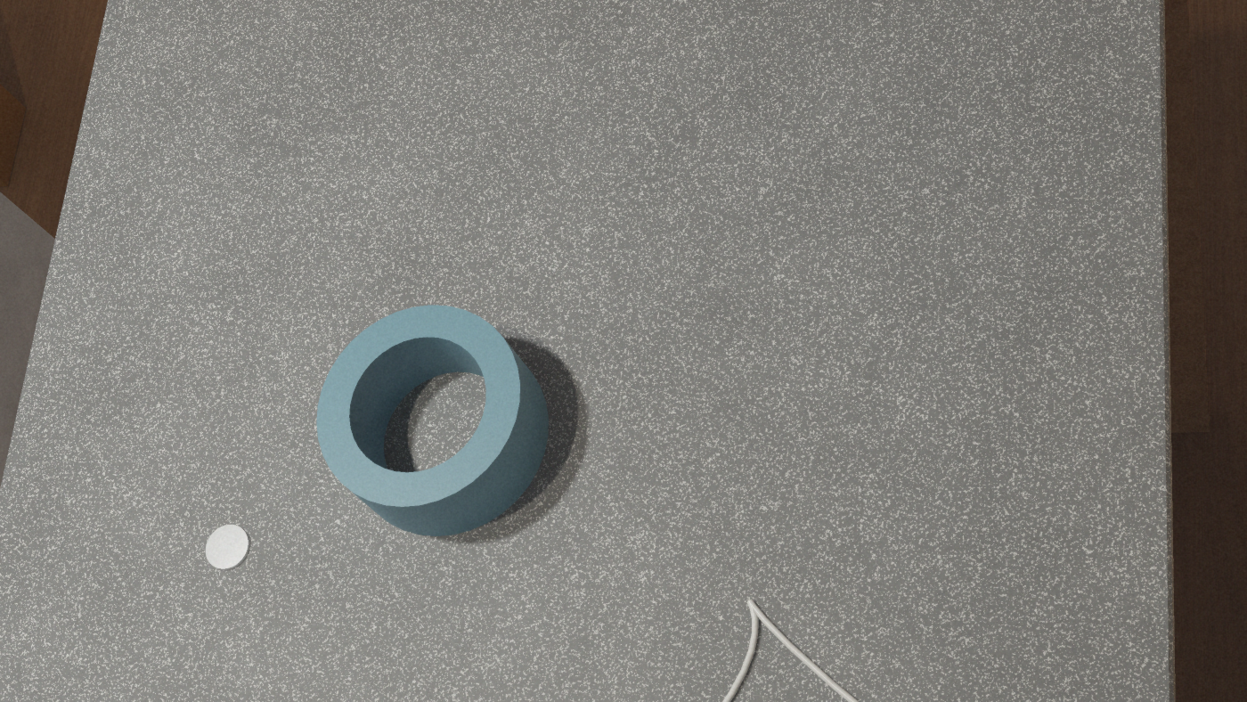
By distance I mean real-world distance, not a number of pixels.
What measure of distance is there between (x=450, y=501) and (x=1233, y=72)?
4.149 feet

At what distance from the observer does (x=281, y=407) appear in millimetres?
1134

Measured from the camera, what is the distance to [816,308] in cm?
106.8

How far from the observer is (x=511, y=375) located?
3.433ft

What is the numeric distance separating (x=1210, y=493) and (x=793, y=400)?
0.94m

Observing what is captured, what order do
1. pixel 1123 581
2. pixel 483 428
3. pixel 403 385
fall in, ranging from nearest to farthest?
1. pixel 1123 581
2. pixel 483 428
3. pixel 403 385

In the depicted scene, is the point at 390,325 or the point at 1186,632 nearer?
the point at 390,325

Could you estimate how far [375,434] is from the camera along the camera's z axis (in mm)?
1096

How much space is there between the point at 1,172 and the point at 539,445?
1.51m

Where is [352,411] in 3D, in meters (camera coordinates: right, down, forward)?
(-0.143, 0.032, 1.068)

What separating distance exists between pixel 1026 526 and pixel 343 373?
1.192 ft

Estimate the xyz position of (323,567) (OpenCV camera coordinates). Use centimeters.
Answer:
(-16.1, 11.6, 108.7)

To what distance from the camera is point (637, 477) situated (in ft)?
3.47

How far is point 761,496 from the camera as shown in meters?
1.03

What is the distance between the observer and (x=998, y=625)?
974 millimetres

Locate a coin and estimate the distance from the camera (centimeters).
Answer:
[227, 547], 110.5 centimeters

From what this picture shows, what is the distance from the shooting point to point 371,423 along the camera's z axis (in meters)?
1.09
